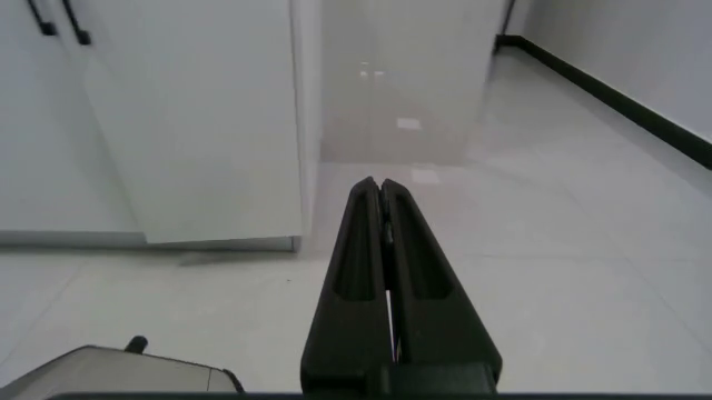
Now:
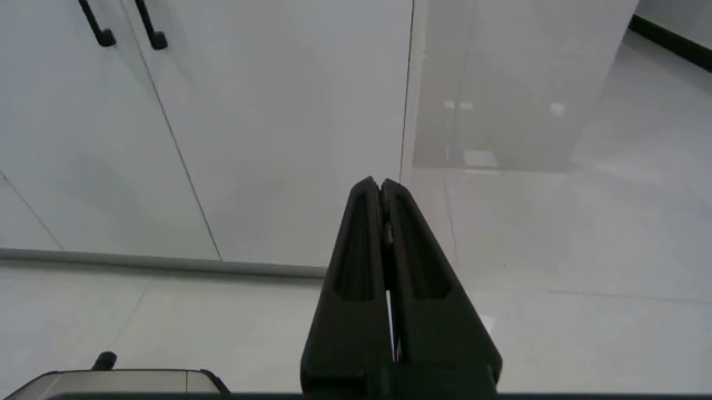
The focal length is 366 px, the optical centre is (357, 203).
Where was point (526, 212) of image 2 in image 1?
[424, 195]
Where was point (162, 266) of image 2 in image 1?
[94, 252]
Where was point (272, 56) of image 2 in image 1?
[178, 51]
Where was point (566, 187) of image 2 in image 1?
[459, 174]
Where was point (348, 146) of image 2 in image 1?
[248, 124]
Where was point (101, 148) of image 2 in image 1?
[33, 133]
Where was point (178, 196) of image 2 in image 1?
[106, 176]
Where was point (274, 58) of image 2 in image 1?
[180, 53]
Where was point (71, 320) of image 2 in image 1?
out of view
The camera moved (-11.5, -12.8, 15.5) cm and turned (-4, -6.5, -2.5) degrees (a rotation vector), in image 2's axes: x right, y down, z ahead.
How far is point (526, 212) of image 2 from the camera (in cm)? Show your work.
Same point in image 1: (424, 195)
Lens distortion: small
Without the rotation = (424, 195) rotated by (4, 6.5, 2.5) degrees = (469, 173)
Parallax in x = 469 - 526 = -57 px
Pixels from centre = 469 - 357 = 112 px
Depth = (focal length * move right - pixels from centre * move ahead) / parallax = (366 * (-11.5) - 112 * 15.5) / (-57) = (-4209 - 1736) / (-57) = -5945 / (-57) = 104.3 cm
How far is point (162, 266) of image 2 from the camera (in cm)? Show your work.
Same point in image 1: (94, 252)
Lens distortion: small
Without the rotation = (94, 252) rotated by (4, 6.5, 2.5) degrees = (152, 214)
Parallax in y = 214 - 266 = -52 px
Pixels from centre = 214 - 203 = 11 px
Depth = (focal length * move down - pixels from centre * move ahead) / parallax = (366 * (-12.8) - 11 * 15.5) / (-52) = (-4684.8 - 170.5) / (-52) = -4855.3 / (-52) = 93.4 cm
